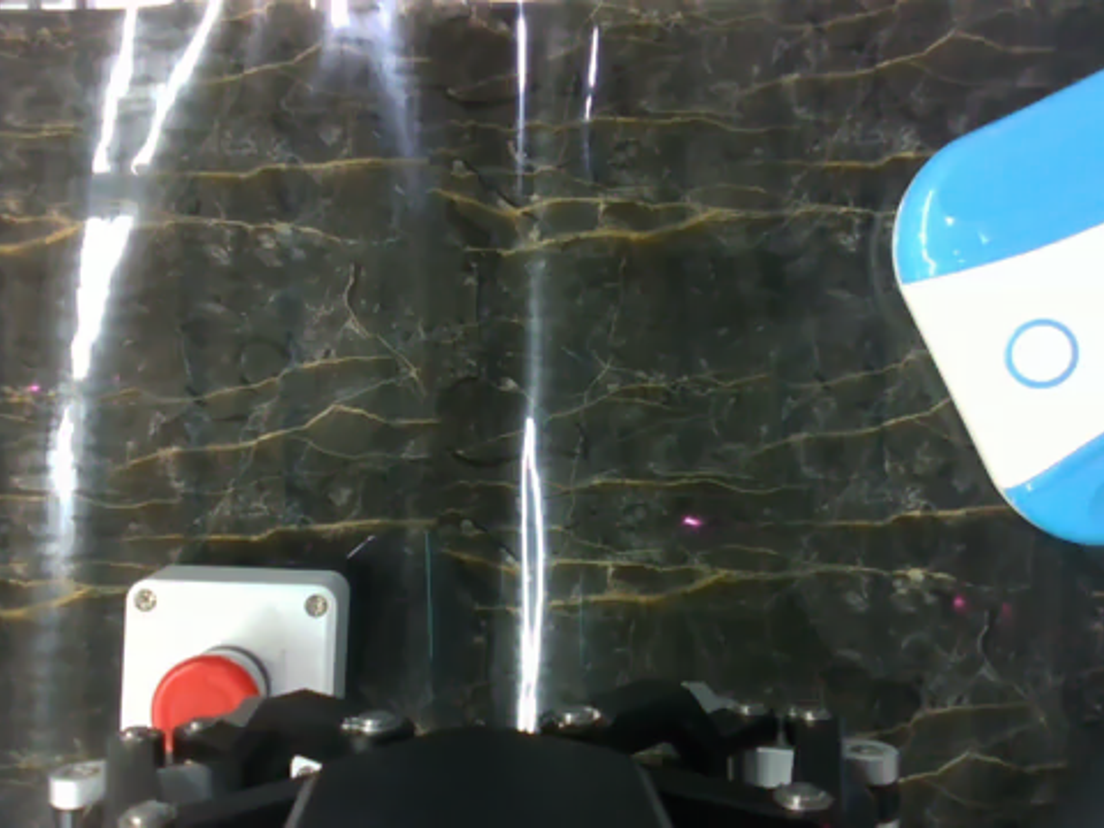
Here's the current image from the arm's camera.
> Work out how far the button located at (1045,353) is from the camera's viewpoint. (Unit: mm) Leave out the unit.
398
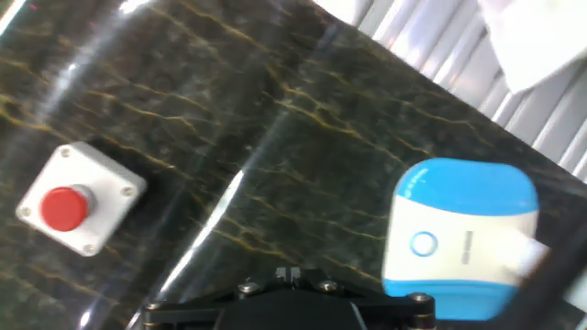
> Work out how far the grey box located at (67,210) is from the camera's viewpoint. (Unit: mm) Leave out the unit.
314
